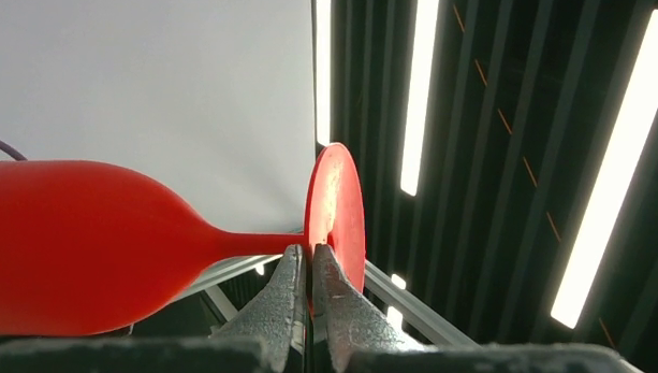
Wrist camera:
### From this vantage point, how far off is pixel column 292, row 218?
approx. 96.0 centimeters

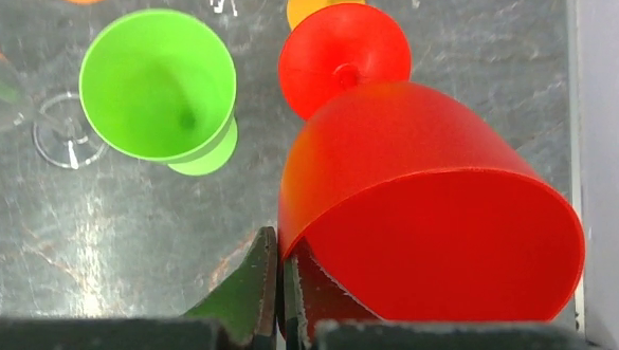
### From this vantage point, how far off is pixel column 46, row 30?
approx. 39.7 centimeters

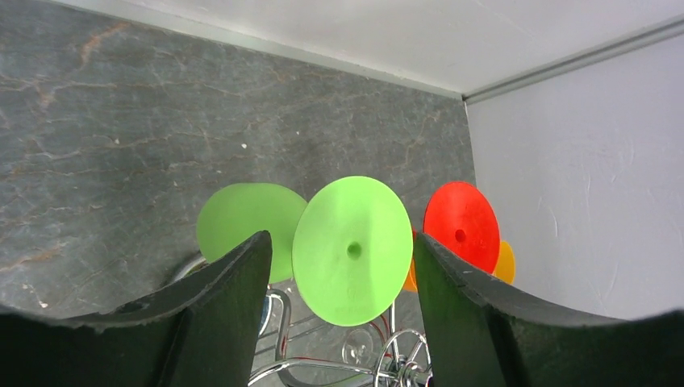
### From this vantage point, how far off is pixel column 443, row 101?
approx. 85.5 centimeters

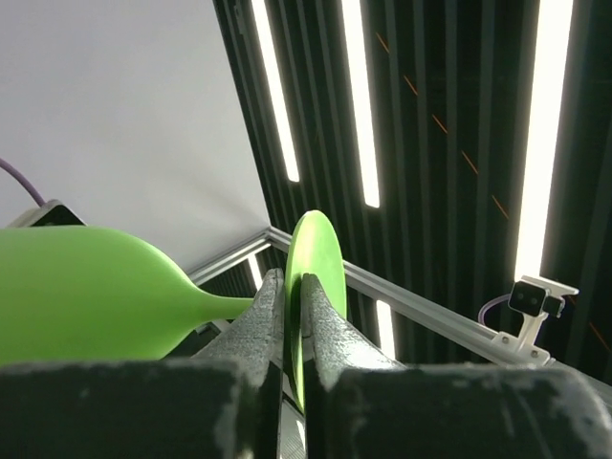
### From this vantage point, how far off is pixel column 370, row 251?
approx. 266.7 centimeters

